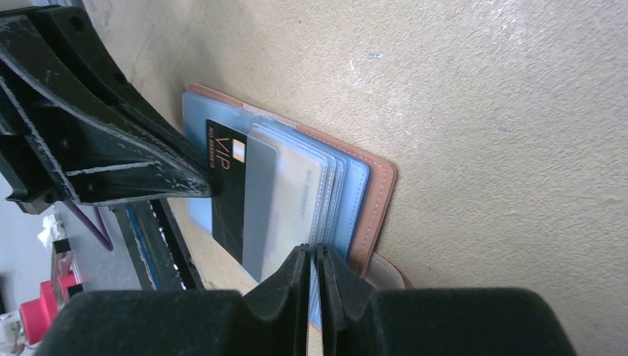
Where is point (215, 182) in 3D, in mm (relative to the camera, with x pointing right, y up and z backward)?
(-63, -1, -195)

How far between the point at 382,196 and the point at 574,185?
6.3 centimetres

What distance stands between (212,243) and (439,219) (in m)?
0.185

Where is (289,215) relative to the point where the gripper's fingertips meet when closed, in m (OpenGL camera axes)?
(-0.012, 0.020, -0.010)

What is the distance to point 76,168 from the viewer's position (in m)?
0.180

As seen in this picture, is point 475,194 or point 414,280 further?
point 414,280

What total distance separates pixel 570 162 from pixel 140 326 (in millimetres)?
109

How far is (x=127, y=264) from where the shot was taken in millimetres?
402

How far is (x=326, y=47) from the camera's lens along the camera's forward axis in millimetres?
142

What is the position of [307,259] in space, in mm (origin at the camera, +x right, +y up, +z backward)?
(-5, -34, -141)

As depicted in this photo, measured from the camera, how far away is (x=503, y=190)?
10.4cm

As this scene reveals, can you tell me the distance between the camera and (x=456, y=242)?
0.384 ft

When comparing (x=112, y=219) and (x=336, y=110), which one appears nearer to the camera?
(x=336, y=110)

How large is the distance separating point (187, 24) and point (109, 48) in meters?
0.183

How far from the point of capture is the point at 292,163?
0.484 ft

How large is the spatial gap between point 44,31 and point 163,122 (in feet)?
0.226

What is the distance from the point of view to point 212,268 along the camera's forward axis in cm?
25.9

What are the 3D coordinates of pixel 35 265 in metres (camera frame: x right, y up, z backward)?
(-1.913, -0.565, -2.136)

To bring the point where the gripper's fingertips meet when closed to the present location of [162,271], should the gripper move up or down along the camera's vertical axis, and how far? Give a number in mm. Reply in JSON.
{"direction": "down", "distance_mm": 57}

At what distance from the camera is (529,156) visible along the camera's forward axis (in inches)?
3.82

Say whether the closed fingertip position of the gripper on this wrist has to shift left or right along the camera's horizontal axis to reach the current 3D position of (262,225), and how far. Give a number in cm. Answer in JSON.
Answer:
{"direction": "left", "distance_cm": 2.8}

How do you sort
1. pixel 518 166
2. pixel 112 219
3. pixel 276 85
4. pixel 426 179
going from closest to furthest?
pixel 518 166, pixel 426 179, pixel 276 85, pixel 112 219

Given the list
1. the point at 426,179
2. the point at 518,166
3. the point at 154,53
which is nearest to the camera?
the point at 518,166

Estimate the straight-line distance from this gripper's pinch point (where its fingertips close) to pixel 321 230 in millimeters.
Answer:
14

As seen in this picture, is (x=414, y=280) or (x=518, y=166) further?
(x=414, y=280)

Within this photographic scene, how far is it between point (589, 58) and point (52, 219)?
92.5cm

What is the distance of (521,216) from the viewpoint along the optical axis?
3.98 inches
